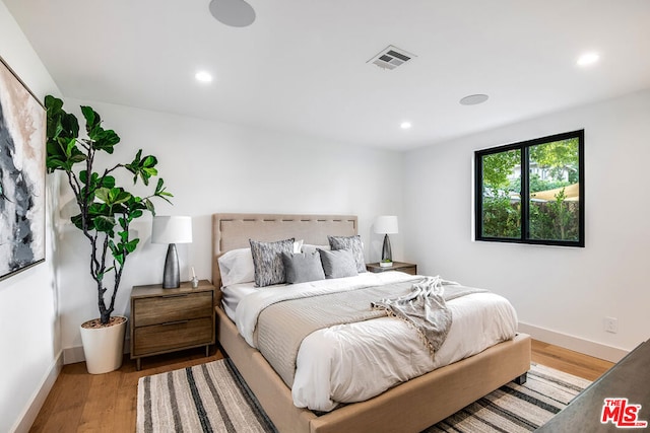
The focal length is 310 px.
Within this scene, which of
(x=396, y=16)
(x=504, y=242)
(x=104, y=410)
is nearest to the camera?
(x=396, y=16)

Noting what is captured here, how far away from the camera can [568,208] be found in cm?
332

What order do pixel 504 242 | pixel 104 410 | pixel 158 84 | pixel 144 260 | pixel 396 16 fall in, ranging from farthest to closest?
pixel 504 242 > pixel 144 260 > pixel 158 84 > pixel 104 410 > pixel 396 16

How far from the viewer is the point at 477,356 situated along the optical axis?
2.17 metres

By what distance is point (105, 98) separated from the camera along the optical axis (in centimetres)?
296

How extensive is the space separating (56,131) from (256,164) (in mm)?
1909

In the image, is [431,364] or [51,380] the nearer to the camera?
[431,364]

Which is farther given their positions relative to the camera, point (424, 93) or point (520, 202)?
point (520, 202)

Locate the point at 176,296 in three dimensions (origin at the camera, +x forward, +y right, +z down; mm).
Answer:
(2875, -1373, 740)

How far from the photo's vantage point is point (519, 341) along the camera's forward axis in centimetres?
242

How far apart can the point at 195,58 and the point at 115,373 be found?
2.68 meters

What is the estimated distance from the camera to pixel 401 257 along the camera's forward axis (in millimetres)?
5160

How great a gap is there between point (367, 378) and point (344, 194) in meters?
3.16

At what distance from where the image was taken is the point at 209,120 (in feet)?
11.7

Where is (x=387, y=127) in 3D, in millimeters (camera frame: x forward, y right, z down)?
(3826, 767, -1098)

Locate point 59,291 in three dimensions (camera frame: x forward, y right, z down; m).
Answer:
(2.83, -2.41, 0.68)

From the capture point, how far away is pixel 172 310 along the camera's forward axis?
9.37ft

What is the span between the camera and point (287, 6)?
1.67m

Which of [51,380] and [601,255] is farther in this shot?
[601,255]

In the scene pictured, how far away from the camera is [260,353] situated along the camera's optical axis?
7.28 ft

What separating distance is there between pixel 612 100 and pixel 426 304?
9.11 ft

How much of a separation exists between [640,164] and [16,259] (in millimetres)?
4737

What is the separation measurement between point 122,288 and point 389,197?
3.77m
